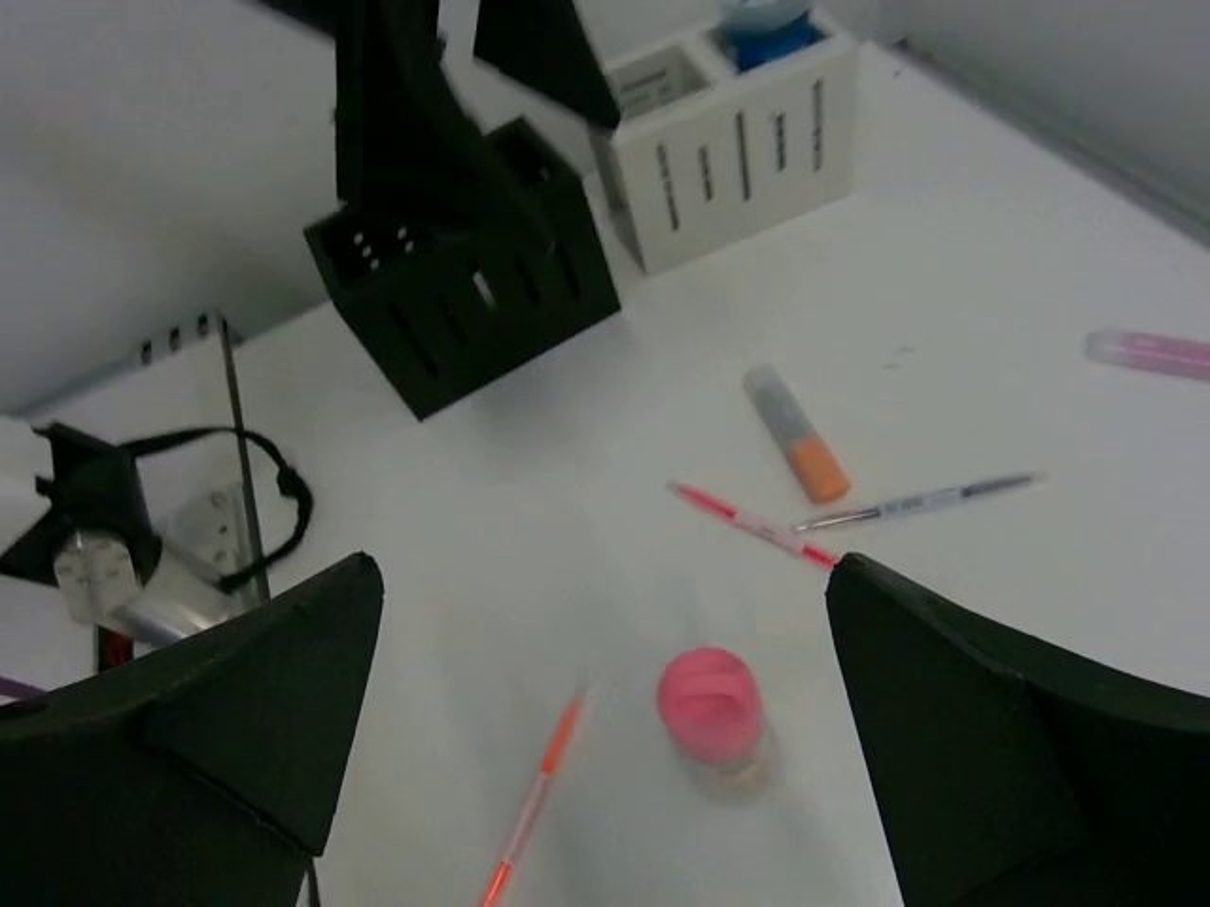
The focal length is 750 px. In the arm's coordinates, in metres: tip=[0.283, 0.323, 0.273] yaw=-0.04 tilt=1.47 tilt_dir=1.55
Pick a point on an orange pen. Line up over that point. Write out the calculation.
Orange pen: at (556, 747)
Spot straight below the gripper: (737, 821)
Offset right in the image ~ -0.098 m
Offset up in the image ~ 0.043 m
Image right, in the arm's axes = (cos(yaw), sin(yaw)) = (cos(-0.04), sin(-0.04)) = (0.999, -0.040)
Image up, in the arm's axes = (-sin(yaw), cos(yaw)) = (0.040, 0.999)
Move = offset right * image right + offset up * image up = -0.098 * (0.999, -0.040) + 0.043 * (0.040, 0.999) = (-0.096, 0.047) m
Goal = tip + move = (0.283, 0.323) + (-0.096, 0.047) = (0.187, 0.370) m
Length of the move = sqrt((-0.096)**2 + 0.047**2) = 0.107 m
Already lined up (within 0.02 m)? 0.107 >= 0.02, so no
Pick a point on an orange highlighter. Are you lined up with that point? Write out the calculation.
Orange highlighter: at (825, 482)
Spot straight below the gripper: (737, 821)
Offset right in the image ~ 0.075 m
Offset up in the image ~ 0.187 m
Image right, in the arm's axes = (cos(yaw), sin(yaw)) = (cos(-0.04), sin(-0.04)) = (0.999, -0.040)
Image up, in the arm's axes = (-sin(yaw), cos(yaw)) = (0.040, 0.999)
Move = offset right * image right + offset up * image up = 0.075 * (0.999, -0.040) + 0.187 * (0.040, 0.999) = (0.082, 0.184) m
Goal = tip + move = (0.283, 0.323) + (0.082, 0.184) = (0.365, 0.507) m
Length of the move = sqrt(0.082**2 + 0.184**2) = 0.201 m
Lined up (within 0.02 m)? 0.201 >= 0.02, so no
